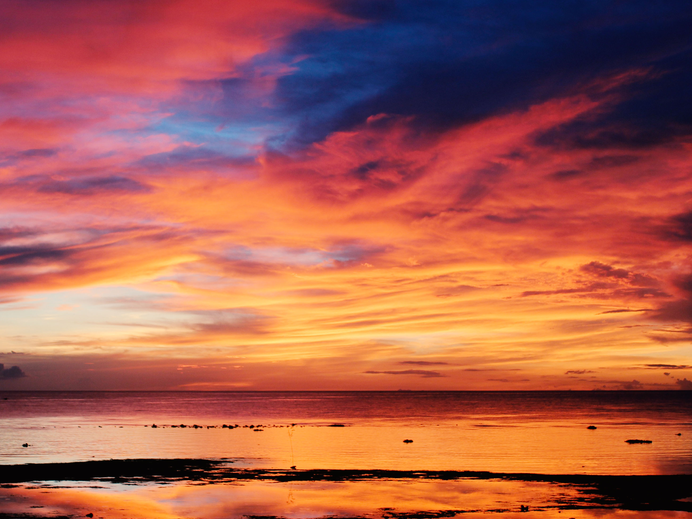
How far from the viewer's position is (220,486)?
42.9 m

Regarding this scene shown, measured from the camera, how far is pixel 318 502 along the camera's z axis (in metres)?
36.2

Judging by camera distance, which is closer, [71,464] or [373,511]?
[373,511]

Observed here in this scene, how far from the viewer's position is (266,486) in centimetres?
4293

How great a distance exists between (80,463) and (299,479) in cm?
2024

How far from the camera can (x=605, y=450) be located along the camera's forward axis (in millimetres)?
72845

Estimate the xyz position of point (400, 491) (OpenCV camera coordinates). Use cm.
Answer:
(316, 1383, 4109)

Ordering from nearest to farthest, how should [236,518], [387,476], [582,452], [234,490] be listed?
[236,518] < [234,490] < [387,476] < [582,452]

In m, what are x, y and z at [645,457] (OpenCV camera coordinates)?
(26.82, 17.99, 64.29)

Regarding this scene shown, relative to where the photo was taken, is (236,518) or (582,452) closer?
(236,518)

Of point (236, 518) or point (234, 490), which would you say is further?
point (234, 490)

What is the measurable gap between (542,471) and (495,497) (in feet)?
51.1

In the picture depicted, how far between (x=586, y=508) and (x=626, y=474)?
17.8m

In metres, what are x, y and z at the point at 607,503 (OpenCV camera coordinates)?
(13.67, 12.91, 37.27)

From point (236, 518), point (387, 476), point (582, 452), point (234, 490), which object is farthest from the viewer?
point (582, 452)

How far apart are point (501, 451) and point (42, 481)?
45.2 meters

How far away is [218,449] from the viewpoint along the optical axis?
72.9 meters

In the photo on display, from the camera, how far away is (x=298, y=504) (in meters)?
35.5

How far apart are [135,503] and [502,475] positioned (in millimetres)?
26358

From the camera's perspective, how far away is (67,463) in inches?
2127

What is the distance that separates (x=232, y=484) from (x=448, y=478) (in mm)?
14820

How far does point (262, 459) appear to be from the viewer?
61.3 m

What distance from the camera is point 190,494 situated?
38.8 meters
